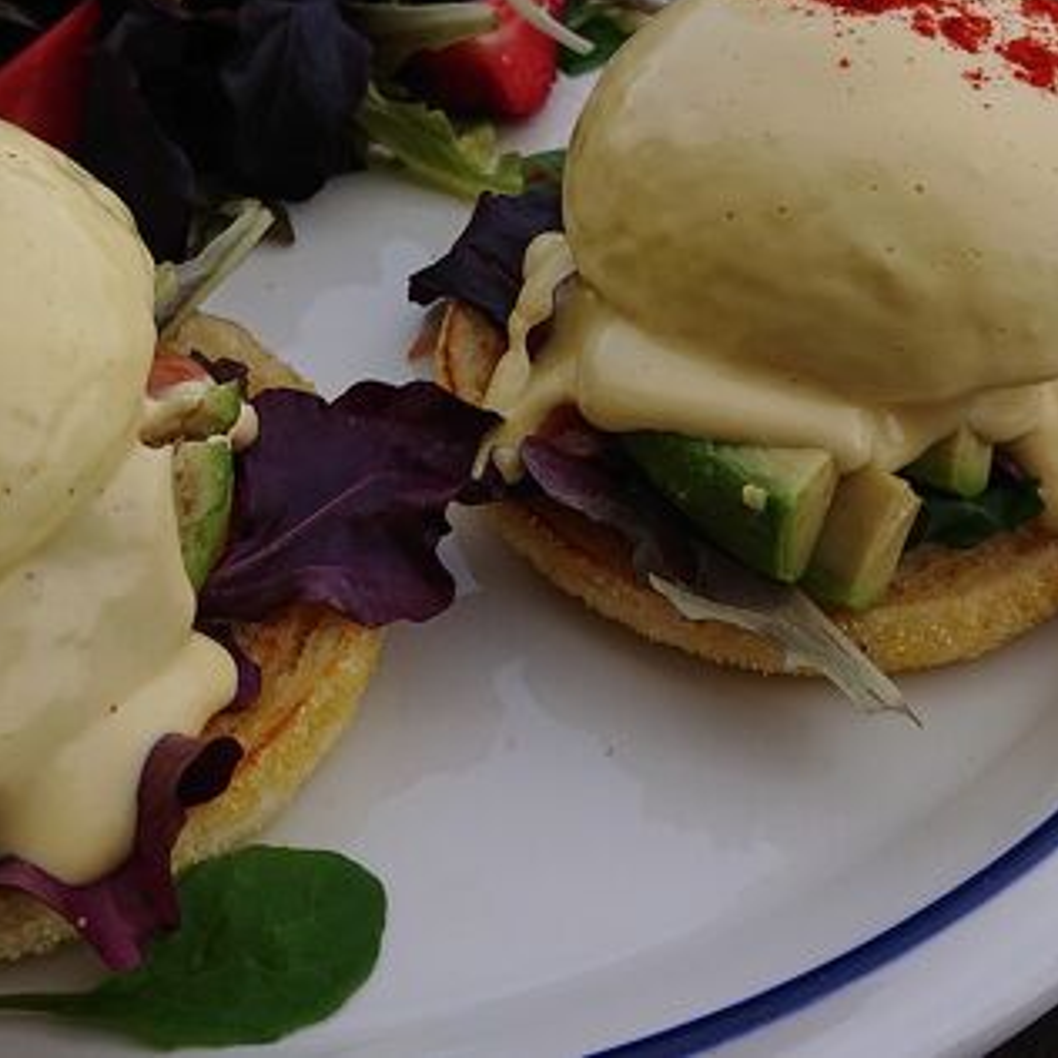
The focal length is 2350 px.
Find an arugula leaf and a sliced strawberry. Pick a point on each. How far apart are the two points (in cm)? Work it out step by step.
Arugula leaf: at (229, 959), depth: about 24.0 cm
Sliced strawberry: at (45, 78), depth: about 35.6 cm
Offset in the image plane: about 10.9 cm
Depth offset = 35.6 - 24.0 = 11.6 cm
Total distance = sqrt(offset in the image plane^2 + depth offset^2) = sqrt(10.9^2 + 11.6^2) = 15.9 cm
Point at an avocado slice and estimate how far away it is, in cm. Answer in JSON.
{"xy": [741, 493], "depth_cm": 26.1}
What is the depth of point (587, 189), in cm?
28.6
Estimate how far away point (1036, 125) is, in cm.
26.9
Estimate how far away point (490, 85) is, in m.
0.368
